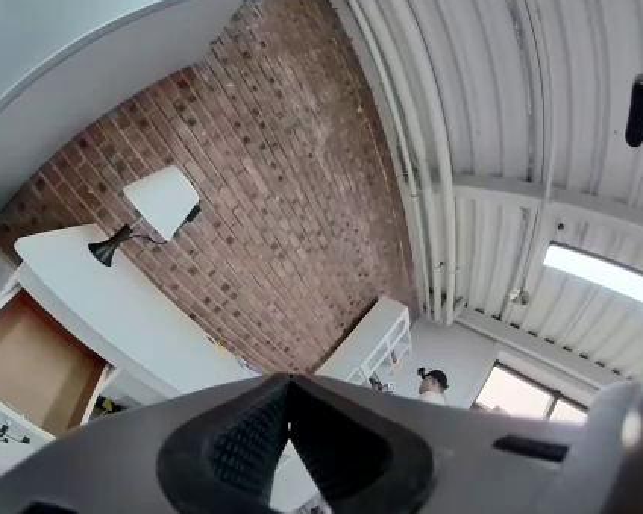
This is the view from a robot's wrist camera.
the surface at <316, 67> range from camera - 116.1 cm.
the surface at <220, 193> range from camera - 101.2 cm.
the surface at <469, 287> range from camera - 278.1 cm.
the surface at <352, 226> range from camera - 171.4 cm.
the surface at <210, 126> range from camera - 89.0 cm.
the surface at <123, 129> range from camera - 65.0 cm.
